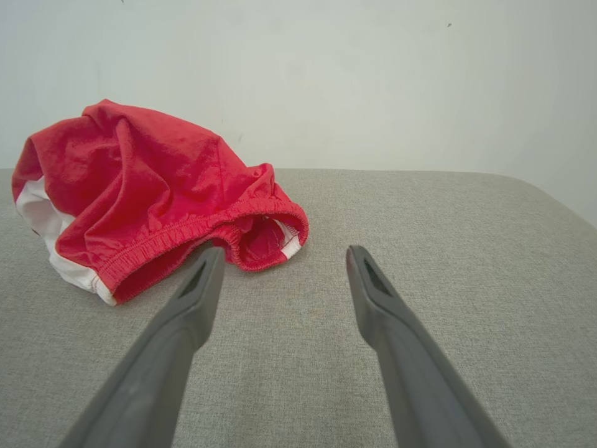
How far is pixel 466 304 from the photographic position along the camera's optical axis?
23.1 cm

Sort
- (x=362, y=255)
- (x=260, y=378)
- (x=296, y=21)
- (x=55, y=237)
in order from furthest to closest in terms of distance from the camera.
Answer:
(x=296, y=21) > (x=55, y=237) > (x=260, y=378) > (x=362, y=255)

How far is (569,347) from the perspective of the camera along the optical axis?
0.20 meters

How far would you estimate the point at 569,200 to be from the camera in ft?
2.22

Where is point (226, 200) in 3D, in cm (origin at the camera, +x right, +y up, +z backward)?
(-6.1, 2.0, -26.0)

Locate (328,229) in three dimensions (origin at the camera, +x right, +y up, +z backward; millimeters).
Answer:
(30, -6, -312)

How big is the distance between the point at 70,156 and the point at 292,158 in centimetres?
48.9

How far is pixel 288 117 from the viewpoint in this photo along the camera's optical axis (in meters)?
0.63

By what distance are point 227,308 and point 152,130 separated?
144 millimetres

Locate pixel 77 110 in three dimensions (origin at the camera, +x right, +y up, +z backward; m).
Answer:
(-0.460, 0.237, -0.628)

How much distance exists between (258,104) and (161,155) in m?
0.42

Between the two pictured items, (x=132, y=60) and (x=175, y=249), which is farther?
(x=132, y=60)

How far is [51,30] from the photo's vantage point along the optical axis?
56.3cm

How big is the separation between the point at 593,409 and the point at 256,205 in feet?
0.84

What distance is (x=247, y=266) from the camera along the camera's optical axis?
9.59 inches

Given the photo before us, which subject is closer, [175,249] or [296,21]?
[175,249]

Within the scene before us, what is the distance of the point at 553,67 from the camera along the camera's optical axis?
1.836 feet

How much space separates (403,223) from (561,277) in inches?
5.78

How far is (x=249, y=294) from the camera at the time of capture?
0.778 ft

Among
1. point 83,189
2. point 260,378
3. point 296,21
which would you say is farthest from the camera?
point 296,21

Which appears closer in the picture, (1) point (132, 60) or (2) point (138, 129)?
(2) point (138, 129)

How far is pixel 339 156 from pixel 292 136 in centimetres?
10.9

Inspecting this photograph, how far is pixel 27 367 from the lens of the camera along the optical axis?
18.8cm
